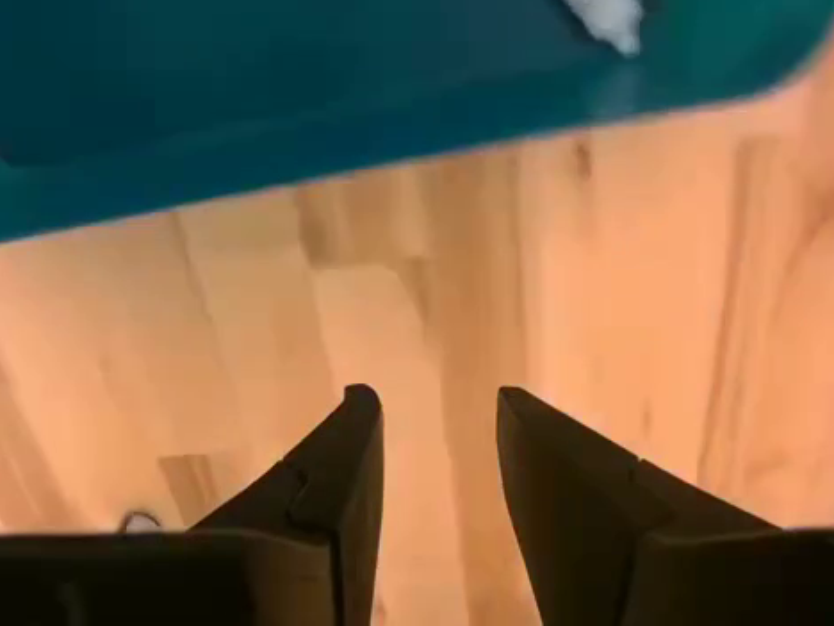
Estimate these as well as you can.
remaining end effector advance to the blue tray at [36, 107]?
The blue tray at [36, 107] is 0.111 meters ahead.
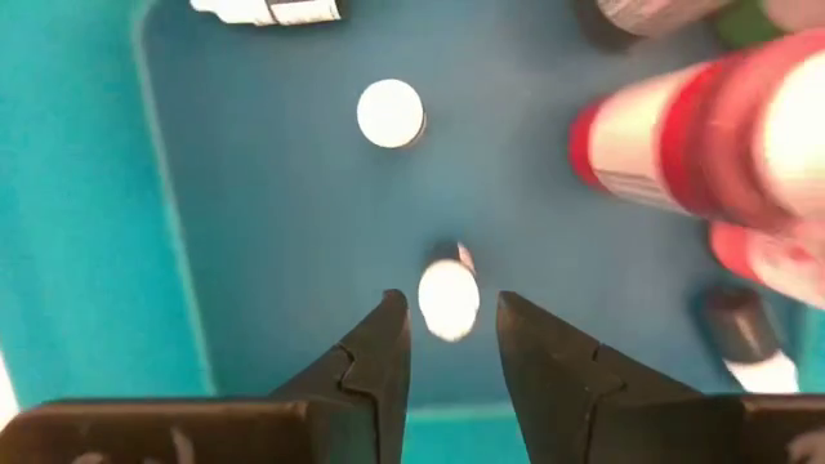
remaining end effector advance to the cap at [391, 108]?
The cap at [391, 108] is 0.013 meters ahead.
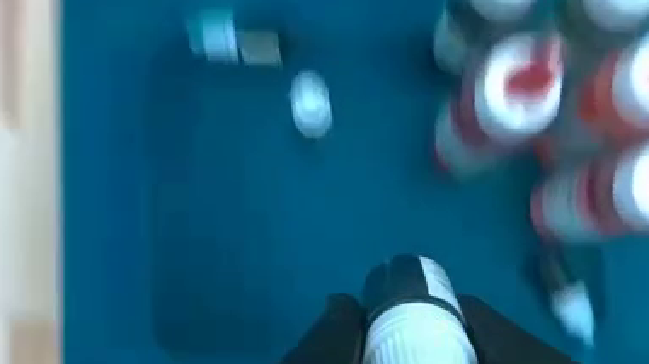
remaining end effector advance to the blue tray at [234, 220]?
The blue tray at [234, 220] is 0.170 meters ahead.
